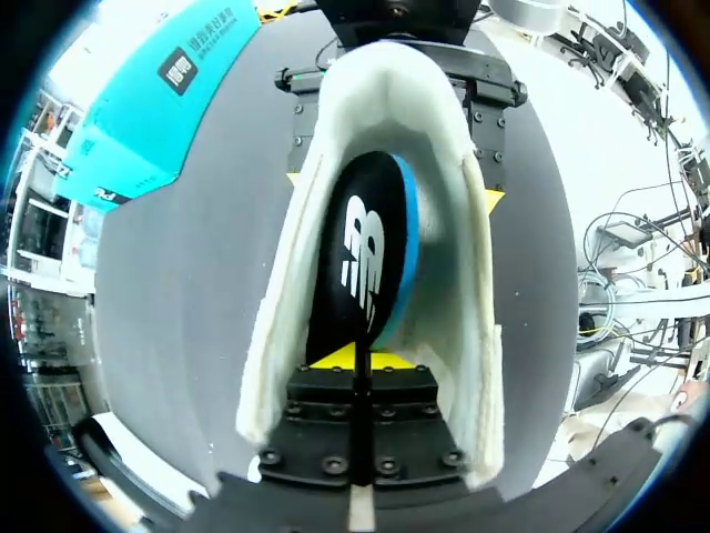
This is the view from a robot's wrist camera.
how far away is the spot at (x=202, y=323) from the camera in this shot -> Roughly 6.7 inches from the viewpoint.
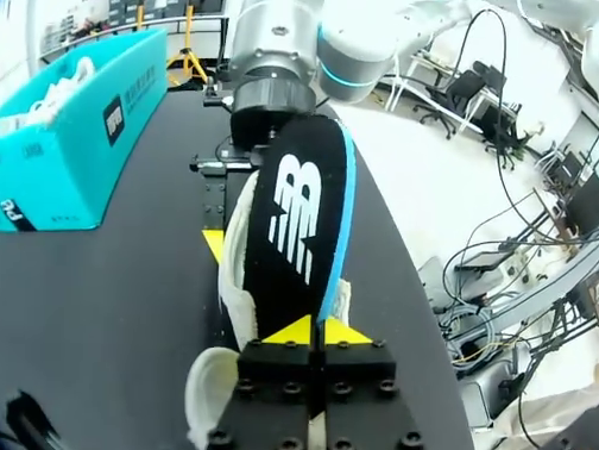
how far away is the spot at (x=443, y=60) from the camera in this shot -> Roughly 98.2 inches from the viewpoint.
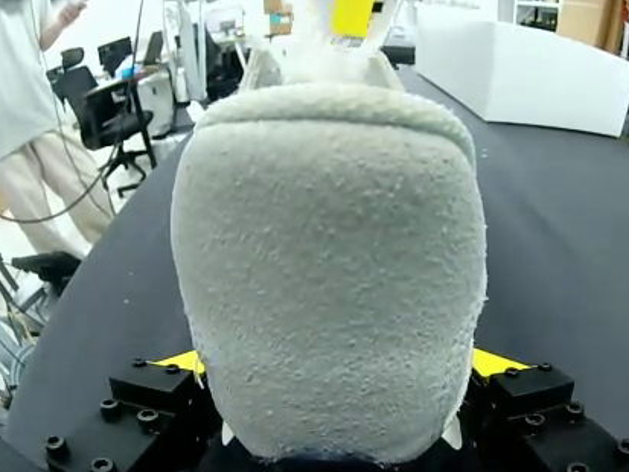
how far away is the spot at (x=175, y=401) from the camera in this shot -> Roughly 2.7 inches from the viewpoint.
